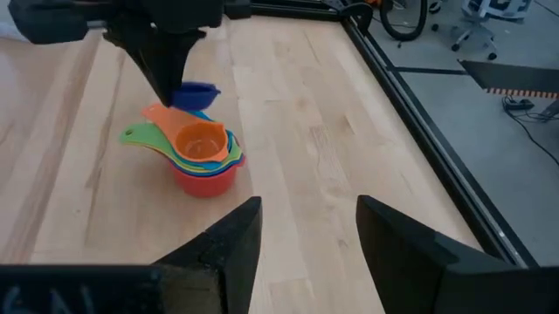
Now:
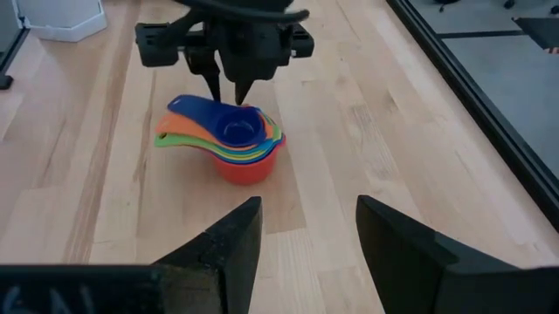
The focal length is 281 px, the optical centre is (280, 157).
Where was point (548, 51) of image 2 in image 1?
[487, 90]
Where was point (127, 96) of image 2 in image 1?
[86, 102]
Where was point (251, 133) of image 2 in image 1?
[212, 147]
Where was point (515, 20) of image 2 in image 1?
[460, 62]
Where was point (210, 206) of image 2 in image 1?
[166, 216]
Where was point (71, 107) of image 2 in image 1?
[21, 109]
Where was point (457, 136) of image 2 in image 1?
[403, 160]
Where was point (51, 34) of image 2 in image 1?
[4, 31]
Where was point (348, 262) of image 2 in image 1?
[299, 274]
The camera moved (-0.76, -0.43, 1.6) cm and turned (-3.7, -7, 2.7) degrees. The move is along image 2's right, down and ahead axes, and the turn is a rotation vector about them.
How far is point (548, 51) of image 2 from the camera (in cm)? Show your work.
Same point in image 1: (487, 90)
Lens distortion: small
Corrected for the turn = (487, 90) rotated by (3.7, 7, -2.7) degrees = (546, 50)
Parallax in x = 546 - 548 = -2 px, too small to triangulate
Depth ~ 214.2 cm
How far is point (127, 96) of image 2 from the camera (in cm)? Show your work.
Same point in image 1: (86, 102)
Lens distortion: small
Corrected for the turn = (86, 102) rotated by (3.7, 7, -2.7) degrees = (128, 96)
Parallax in x = 128 - 127 = 1 px, too small to triangulate
Depth ~ 42.2 cm
